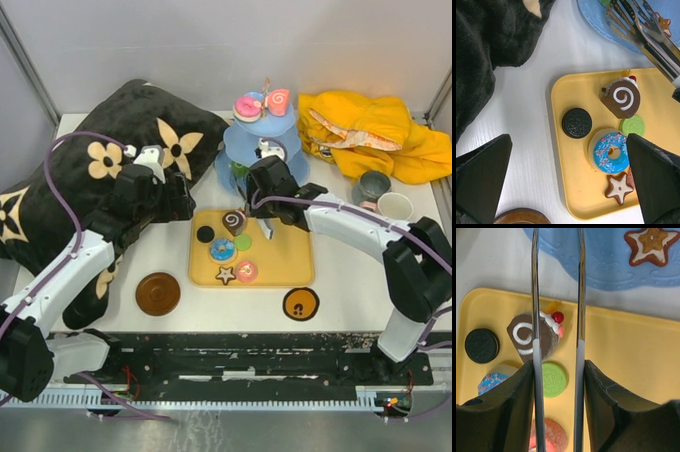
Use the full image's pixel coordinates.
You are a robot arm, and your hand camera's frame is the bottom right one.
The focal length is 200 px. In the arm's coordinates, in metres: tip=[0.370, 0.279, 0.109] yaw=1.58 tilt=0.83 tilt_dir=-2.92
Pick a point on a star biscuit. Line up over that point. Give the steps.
Star biscuit: pixel (651, 244)
Where the gripper would land: (577, 348)
Error right in the picture ≈ 0.076 m
Error up in the picture ≈ 0.108 m
Picture right, in the arm's axes = (cos(yaw), sin(yaw)) = (cos(1.58), sin(1.58)) = (-0.009, 1.000)
Picture up, in the arm's axes = (-sin(yaw), cos(yaw)) = (-1.000, -0.009)
Move = error right × picture right + error up × picture up = 0.076 × (-0.009, 1.000) + 0.108 × (-1.000, -0.009) = (-0.109, 0.075) m
Target = tip + move = (0.370, 0.279) + (-0.109, 0.075) = (0.261, 0.354) m
Distance to move = √((-0.109)² + 0.075²) = 0.132 m
Lined up to begin with (within 0.02 m)? 0.132 ≥ 0.02, so no
